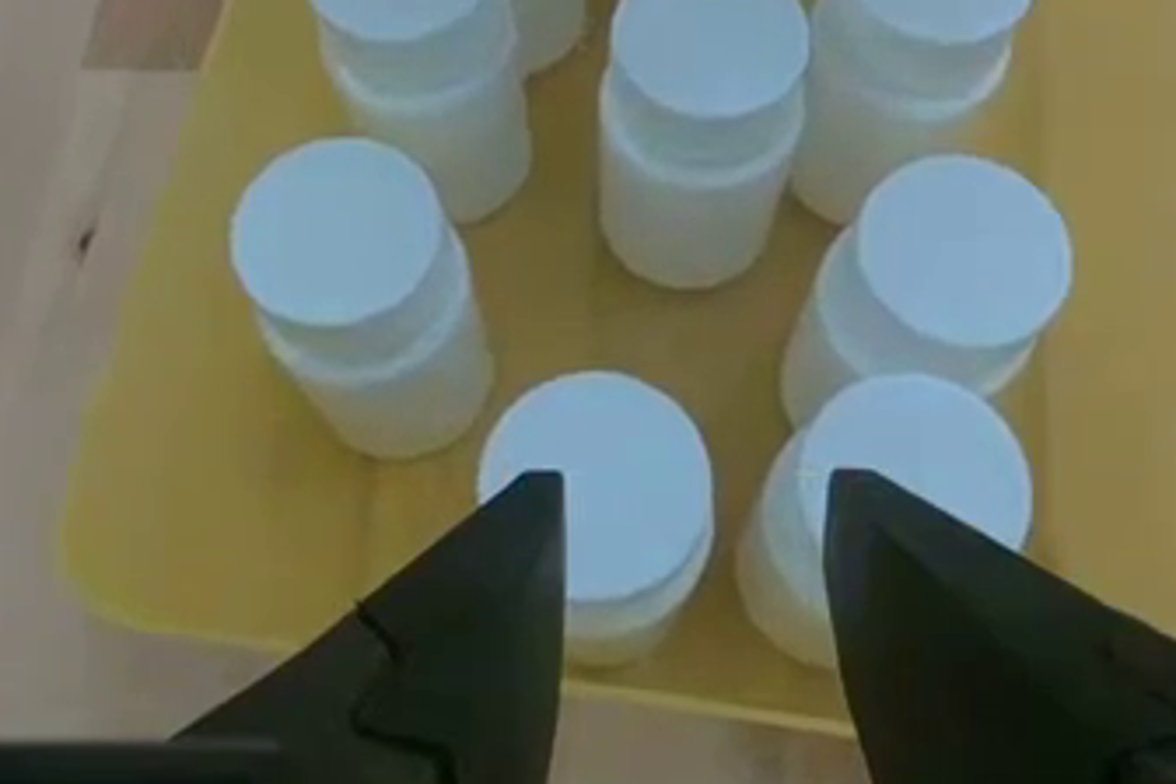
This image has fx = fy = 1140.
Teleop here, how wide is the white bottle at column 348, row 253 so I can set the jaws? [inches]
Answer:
roughly 1.5 in
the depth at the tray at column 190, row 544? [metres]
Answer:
roughly 0.204 m
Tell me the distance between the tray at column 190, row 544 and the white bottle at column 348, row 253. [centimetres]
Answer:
roughly 6.2 cm
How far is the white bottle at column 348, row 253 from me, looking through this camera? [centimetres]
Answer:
roughly 18.8 cm
